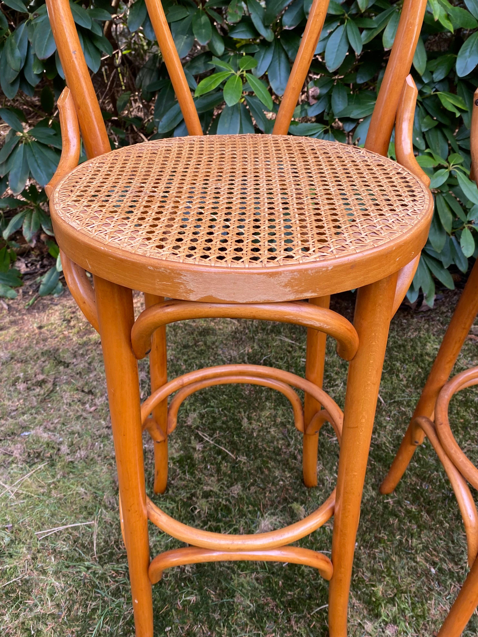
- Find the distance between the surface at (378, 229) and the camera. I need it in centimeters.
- 64.5 centimeters
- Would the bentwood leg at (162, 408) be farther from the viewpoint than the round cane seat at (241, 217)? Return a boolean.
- true
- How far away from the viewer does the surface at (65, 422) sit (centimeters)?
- 138.5 centimeters
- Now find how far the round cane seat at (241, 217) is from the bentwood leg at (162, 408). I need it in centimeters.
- 53.7 centimeters
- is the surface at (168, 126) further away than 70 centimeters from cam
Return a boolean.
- true
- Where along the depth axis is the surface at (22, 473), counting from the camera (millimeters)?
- 1259 millimeters
